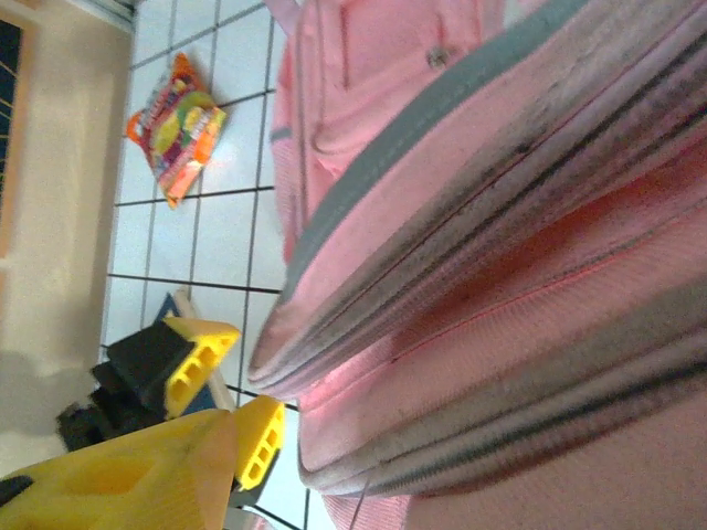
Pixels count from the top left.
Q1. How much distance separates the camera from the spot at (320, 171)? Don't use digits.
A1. thirty-one centimetres

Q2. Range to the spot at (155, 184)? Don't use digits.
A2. fifty-six centimetres

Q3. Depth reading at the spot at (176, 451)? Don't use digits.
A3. seven centimetres

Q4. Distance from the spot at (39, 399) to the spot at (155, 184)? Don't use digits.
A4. thirty-seven centimetres

